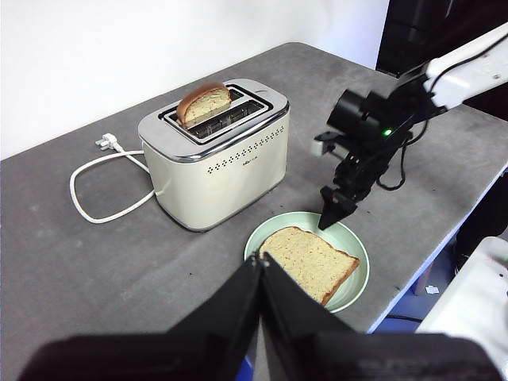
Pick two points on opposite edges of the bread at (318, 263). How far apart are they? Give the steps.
True size ≈ 13.8 cm
Edge pixels: (278, 230), (341, 283)
Apparent size = √((341 − 278)² + (283 − 230)²) = 82 px
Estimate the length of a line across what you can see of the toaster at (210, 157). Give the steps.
True size ≈ 25.7 cm
Edge pixels: (152, 181), (288, 126)
Apparent size = √((288 − 152)² + (181 − 126)²) = 147 px
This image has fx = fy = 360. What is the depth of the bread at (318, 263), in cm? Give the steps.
Depth = focal length × true size ÷ apparent size = 360 × 13.8 ÷ 82 = 60.6 cm
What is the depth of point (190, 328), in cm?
8.0
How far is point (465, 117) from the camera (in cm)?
91.2
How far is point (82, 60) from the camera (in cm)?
81.3
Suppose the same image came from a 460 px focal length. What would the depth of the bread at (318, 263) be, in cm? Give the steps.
Depth = focal length × true size ÷ apparent size = 460 × 13.8 ÷ 82 = 77.4 cm
